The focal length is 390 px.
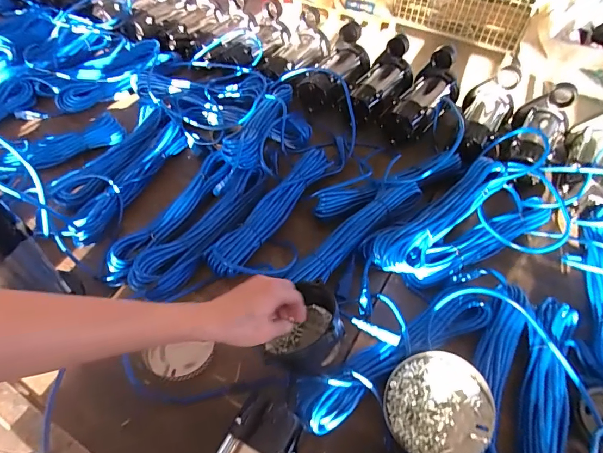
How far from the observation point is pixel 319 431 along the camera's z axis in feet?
1.644

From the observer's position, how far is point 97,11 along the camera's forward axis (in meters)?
1.240

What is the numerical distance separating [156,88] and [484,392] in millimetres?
1006

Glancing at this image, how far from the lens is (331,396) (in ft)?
1.707

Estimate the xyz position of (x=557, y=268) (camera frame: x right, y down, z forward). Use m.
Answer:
(0.491, 0.080, 0.750)

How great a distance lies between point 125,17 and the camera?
122.1 centimetres

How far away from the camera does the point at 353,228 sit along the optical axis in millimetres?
720

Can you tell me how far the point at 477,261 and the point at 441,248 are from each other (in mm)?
90

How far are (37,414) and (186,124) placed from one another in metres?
0.635

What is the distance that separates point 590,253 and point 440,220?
300 millimetres

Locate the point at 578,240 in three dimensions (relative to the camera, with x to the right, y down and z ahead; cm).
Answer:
(54.2, 2.7, 76.3)

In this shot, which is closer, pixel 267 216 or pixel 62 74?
pixel 267 216

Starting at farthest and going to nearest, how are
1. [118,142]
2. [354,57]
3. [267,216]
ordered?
[354,57], [118,142], [267,216]

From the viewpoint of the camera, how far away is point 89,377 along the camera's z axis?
0.571 metres

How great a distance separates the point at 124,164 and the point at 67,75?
393mm

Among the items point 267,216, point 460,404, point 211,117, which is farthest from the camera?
point 211,117

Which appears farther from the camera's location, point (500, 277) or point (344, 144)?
point (344, 144)

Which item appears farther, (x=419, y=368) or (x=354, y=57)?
(x=354, y=57)

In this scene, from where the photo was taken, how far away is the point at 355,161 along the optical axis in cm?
89.0

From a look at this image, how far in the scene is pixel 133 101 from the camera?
1.070 m

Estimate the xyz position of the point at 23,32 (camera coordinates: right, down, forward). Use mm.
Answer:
(-896, -622, 1255)

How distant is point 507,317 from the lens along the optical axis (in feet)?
2.023

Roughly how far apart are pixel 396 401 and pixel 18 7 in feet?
5.473
